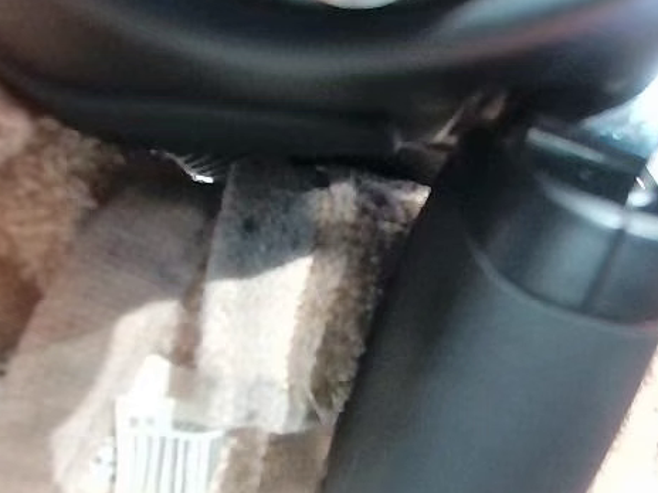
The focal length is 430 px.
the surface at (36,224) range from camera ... 6.4 cm
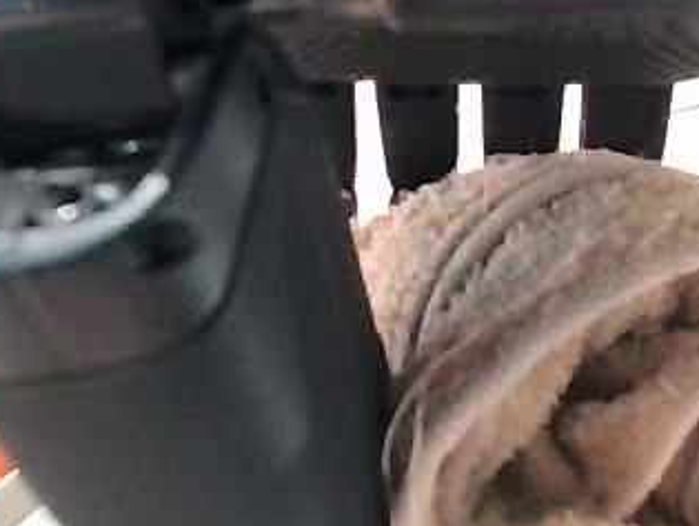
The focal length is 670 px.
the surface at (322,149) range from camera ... 6.6 cm
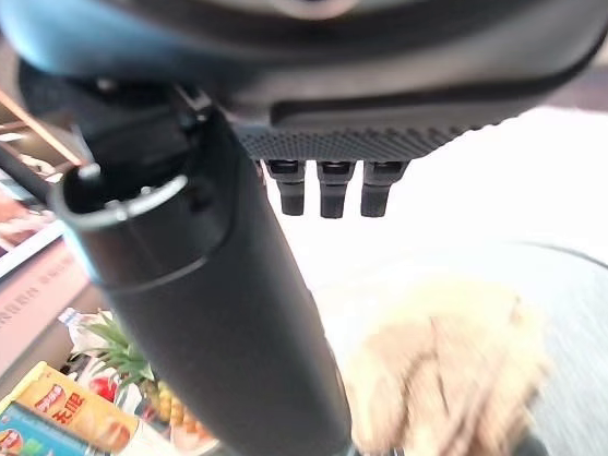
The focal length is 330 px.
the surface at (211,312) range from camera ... 6.3 cm
